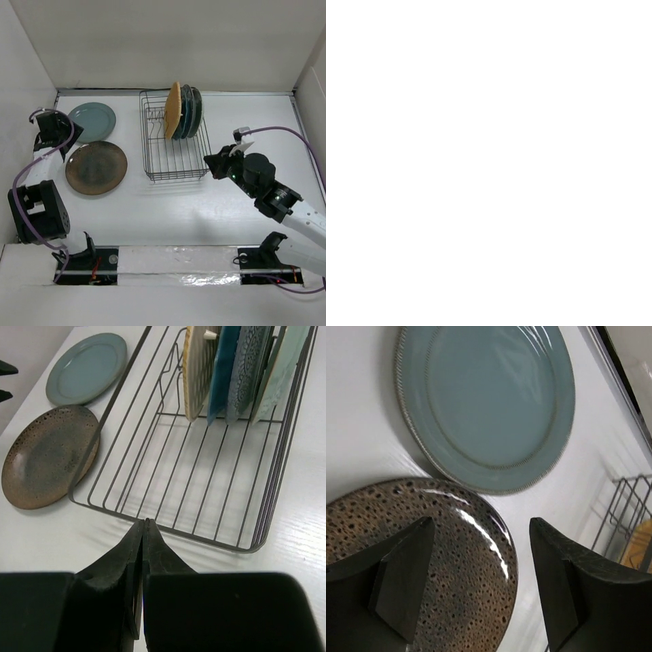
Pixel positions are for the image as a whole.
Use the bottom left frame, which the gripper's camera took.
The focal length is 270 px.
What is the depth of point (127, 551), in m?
0.096
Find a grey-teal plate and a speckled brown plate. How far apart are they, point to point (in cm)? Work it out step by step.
Grey-teal plate: pixel (88, 369), depth ≈ 63.8 cm
Speckled brown plate: pixel (52, 455), depth ≈ 55.4 cm
Gap in the image plane ≈ 22.3 cm
Depth gap = 63.8 - 55.4 = 8.4 cm
Straight-line distance = √(gap in the image plane² + depth gap²) = √(22.3² + 8.4²) = 23.8 cm
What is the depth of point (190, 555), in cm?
36.8
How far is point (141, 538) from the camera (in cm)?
11.2
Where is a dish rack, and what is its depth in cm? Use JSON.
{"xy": [208, 538], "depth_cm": 36.8}
